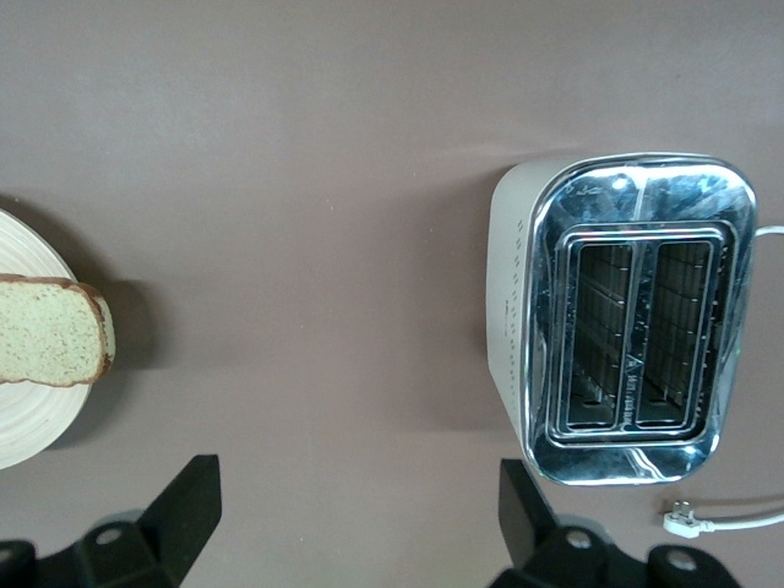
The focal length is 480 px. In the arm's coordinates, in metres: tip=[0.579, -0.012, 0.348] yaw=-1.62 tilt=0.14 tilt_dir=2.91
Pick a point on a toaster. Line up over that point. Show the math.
Toaster: pixel (619, 254)
Where the gripper would land: (389, 269)
Offset right in the picture ≈ 0.169 m
Offset up in the picture ≈ 0.041 m
Picture right, in the arm's axes = (cos(yaw), sin(yaw)) = (cos(-1.62), sin(-1.62)) = (-0.049, -0.999)
Picture up, in the arm's axes = (-sin(yaw), cos(yaw)) = (0.999, -0.049)
Move = offset right · picture right + offset up · picture up = 0.169 · (-0.049, -0.999) + 0.041 · (0.999, -0.049) = (0.033, -0.171) m
Target = tip + move = (0.579, -0.012) + (0.033, -0.171) = (0.612, -0.183) m
Distance to move = √(0.033² + (-0.171)²) = 0.174 m
Lined up already (within 0.02 m)? 0.174 ≥ 0.02, so no
